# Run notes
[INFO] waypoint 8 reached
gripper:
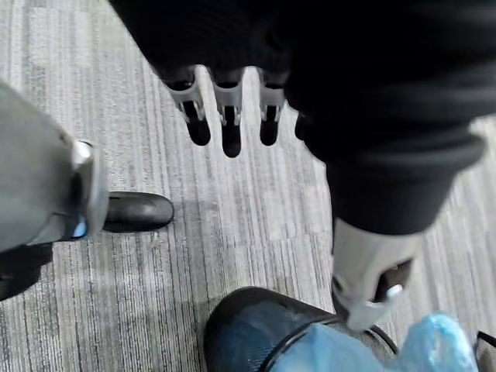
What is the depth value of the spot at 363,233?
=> 2.4 inches.
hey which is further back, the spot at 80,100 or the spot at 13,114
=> The spot at 80,100.
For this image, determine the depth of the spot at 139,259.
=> 16.0 inches.
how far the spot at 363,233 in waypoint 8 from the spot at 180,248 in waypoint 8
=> 16.5 inches.
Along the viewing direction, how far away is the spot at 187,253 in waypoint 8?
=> 17.2 inches.
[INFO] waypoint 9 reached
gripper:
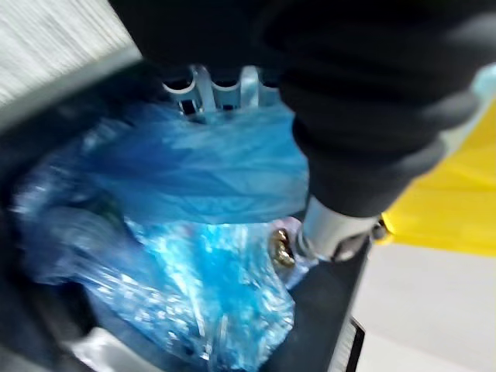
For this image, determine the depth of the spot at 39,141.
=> 6.2 inches.
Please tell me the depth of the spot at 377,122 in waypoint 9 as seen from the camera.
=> 2.1 inches.
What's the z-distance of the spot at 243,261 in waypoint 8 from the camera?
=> 18.5 inches.
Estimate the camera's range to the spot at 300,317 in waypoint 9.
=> 11.4 inches.
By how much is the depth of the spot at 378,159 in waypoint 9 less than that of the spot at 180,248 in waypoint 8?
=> 14.6 inches.
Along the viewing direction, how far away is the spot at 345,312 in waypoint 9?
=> 10.7 inches.
